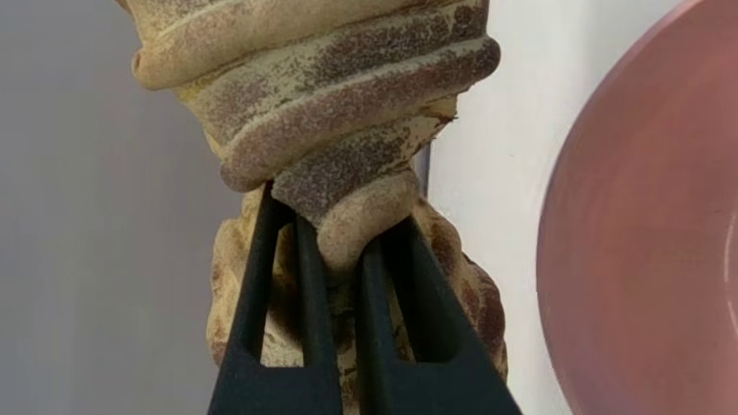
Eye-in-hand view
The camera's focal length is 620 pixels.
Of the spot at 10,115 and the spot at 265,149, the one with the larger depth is the spot at 10,115.
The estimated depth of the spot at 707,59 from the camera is 0.16m.
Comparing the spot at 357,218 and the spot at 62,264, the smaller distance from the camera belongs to the spot at 357,218.
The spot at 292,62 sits 0.10m from the camera.
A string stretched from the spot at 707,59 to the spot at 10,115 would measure 0.36m.
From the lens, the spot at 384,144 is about 0.10m away.
